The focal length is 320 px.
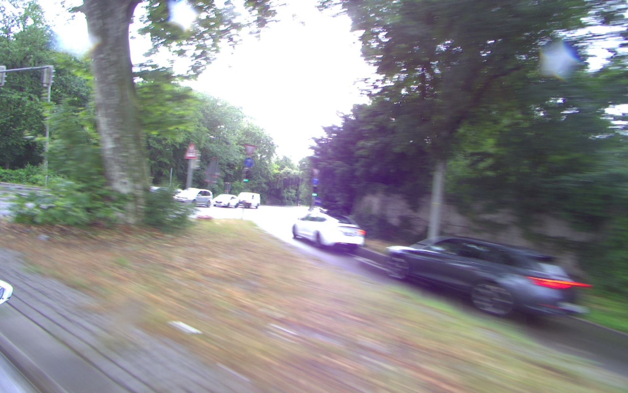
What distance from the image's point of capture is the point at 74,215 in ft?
22.1

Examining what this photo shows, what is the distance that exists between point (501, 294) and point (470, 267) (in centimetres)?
79

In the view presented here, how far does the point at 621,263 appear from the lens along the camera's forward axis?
874cm

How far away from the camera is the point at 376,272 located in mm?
9515

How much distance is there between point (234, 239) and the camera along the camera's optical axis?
10.5 metres

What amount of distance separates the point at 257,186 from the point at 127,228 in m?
60.9

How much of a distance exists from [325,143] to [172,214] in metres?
13.7

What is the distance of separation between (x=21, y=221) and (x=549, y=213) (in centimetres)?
1697

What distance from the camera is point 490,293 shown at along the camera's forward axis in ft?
21.6

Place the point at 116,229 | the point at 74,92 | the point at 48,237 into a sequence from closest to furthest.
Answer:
1. the point at 48,237
2. the point at 116,229
3. the point at 74,92

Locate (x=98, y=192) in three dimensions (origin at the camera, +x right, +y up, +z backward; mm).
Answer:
(-5658, 334, -8438)

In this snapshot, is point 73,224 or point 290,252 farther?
point 290,252

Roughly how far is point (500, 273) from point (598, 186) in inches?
245

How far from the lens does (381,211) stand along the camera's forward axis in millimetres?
17412

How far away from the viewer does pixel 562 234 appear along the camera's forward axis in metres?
12.3

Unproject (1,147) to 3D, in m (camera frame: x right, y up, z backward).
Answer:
(-31.14, 5.55, -31.97)

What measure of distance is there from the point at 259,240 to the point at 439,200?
850 centimetres

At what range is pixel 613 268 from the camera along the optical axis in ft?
29.9

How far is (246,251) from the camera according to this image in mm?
8629

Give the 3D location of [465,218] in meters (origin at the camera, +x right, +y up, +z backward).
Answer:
(6.80, -0.57, -14.62)

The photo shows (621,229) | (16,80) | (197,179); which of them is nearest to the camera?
(621,229)

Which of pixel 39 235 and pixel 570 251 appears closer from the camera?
pixel 39 235

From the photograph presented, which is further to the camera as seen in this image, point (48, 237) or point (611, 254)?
point (611, 254)
